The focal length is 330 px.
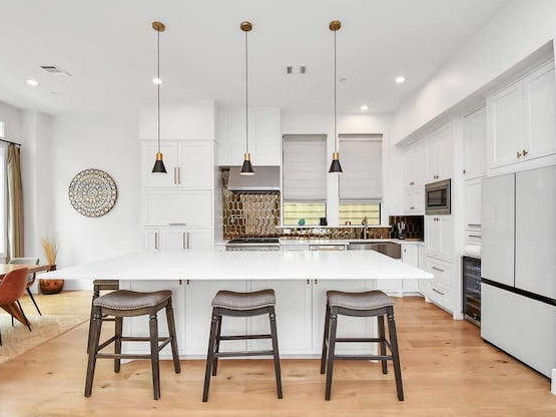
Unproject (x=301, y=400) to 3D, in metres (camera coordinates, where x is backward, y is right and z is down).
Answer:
(-2.22, 0.16, 1.29)

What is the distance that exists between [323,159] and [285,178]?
732 millimetres

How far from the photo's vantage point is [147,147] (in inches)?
195

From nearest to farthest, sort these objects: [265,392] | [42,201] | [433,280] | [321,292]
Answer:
[265,392]
[321,292]
[433,280]
[42,201]

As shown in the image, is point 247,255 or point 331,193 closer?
point 247,255

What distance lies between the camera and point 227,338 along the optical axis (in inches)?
94.8

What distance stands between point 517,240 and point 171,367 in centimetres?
300

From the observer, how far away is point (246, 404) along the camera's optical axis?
2.19 metres

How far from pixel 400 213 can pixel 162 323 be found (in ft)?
13.7

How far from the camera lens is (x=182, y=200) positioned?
4.95 m

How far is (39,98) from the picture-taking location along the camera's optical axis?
4.90 metres

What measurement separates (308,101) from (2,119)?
15.4ft

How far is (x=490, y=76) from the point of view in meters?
2.90

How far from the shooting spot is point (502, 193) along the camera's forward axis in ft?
9.32

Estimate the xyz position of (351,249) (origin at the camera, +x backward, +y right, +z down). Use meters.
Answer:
(-5.07, 1.13, 0.62)

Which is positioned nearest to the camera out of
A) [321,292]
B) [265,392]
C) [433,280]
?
[265,392]

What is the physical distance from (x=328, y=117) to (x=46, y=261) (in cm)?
533

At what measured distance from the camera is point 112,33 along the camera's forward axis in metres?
3.12

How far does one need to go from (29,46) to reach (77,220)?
316 cm

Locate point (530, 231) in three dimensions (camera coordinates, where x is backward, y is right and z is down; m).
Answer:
(-2.54, 1.95, 0.17)

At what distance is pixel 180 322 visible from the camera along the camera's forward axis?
9.17ft

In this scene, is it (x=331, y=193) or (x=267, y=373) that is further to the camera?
(x=331, y=193)
